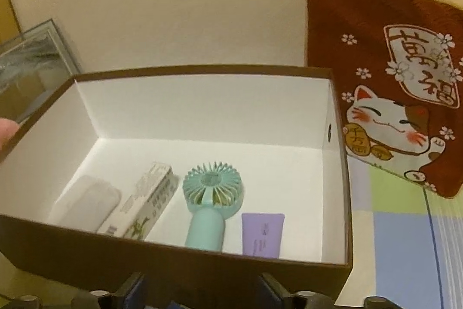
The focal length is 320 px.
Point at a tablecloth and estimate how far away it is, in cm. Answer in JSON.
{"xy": [416, 248], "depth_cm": 28.0}
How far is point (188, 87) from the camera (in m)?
0.37
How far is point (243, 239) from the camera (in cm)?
31.9
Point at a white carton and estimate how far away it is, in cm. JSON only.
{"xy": [142, 205], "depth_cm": 32.6}
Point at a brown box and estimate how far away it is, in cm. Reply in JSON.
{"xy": [157, 266], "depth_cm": 20.8}
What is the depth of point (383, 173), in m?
0.35
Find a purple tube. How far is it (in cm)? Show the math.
Position in the image: (262, 233)
Edges: (242, 235), (281, 236)
Size in pixels = sqrt((281 - 242)**2 + (236 - 235)**2) = 39 px
Actual size ~ 4.0 cm
Depth = focal length * actual size / size in pixels = 320 * 4.0 / 39 = 32.8 cm
